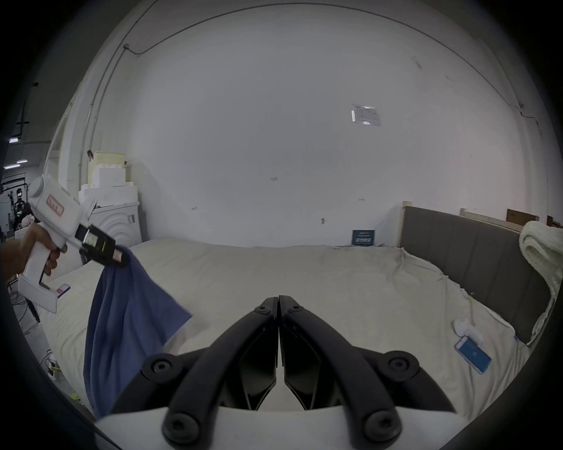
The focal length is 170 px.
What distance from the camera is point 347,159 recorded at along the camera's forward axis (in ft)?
3.394

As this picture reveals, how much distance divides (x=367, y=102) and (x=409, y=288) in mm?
1257

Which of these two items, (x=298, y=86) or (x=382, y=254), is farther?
(x=298, y=86)

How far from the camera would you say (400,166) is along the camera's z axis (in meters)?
0.993

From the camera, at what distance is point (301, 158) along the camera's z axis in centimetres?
106.6

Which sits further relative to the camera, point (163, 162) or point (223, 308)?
point (163, 162)

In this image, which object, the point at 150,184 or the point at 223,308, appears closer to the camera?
the point at 223,308

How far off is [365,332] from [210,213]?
121.5cm

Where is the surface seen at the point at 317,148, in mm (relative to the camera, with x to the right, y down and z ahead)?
(239, -520, 1043)

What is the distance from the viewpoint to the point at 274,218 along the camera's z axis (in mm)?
1163

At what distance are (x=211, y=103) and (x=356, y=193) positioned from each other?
132.4 centimetres

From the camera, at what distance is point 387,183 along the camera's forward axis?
103.1 centimetres

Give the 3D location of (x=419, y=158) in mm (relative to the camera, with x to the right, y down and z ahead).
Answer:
(1086, -533, 953)

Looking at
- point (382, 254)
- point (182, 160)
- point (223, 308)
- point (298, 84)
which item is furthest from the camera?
point (182, 160)

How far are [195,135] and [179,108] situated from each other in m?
0.386

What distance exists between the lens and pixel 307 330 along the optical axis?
0.066 m

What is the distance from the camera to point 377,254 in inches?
34.91

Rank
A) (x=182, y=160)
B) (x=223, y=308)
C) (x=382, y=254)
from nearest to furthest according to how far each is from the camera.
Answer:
1. (x=223, y=308)
2. (x=382, y=254)
3. (x=182, y=160)

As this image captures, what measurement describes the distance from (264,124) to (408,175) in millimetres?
1141

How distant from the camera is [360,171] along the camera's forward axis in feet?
3.416

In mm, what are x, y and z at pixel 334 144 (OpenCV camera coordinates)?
(360, -557, 1023)

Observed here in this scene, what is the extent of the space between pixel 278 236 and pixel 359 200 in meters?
0.633

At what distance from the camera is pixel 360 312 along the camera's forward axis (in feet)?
1.463
